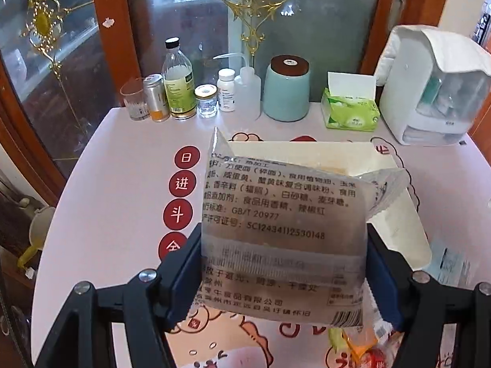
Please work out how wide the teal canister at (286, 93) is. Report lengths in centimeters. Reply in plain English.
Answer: To grasp the teal canister at (286, 93), the gripper must open about 10 cm.
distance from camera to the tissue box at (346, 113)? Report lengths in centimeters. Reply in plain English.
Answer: The z-distance from the camera to the tissue box at (346, 113) is 55 cm.
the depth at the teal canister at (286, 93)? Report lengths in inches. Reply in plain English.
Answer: The teal canister at (286, 93) lies at roughly 21 in from the camera.
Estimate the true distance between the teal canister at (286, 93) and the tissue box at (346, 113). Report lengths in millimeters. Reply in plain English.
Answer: The 3D distance between the teal canister at (286, 93) and the tissue box at (346, 113) comes to 146 mm.
